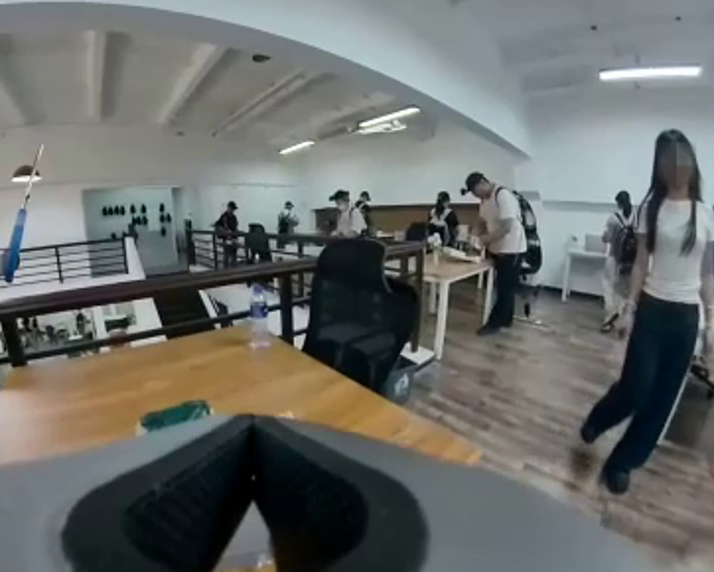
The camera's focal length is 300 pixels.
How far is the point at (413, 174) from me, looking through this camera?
18.7 ft

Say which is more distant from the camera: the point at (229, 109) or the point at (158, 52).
the point at (229, 109)

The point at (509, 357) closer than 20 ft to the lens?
yes

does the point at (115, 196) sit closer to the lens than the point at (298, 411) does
no

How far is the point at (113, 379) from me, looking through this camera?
2.3 ft

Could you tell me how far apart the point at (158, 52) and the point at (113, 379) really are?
14.0 ft

